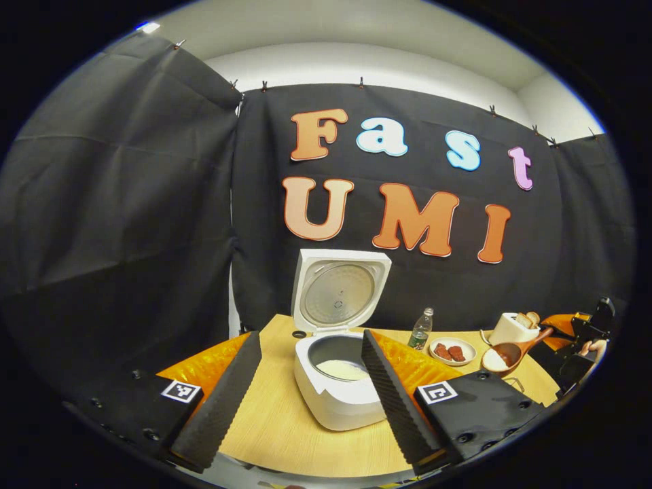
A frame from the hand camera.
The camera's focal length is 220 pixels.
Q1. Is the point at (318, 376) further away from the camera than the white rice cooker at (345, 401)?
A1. yep

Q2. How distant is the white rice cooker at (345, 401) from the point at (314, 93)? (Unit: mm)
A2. I'd say 1301 millimeters.

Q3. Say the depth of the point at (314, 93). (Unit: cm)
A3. Looks like 85.2 centimeters.

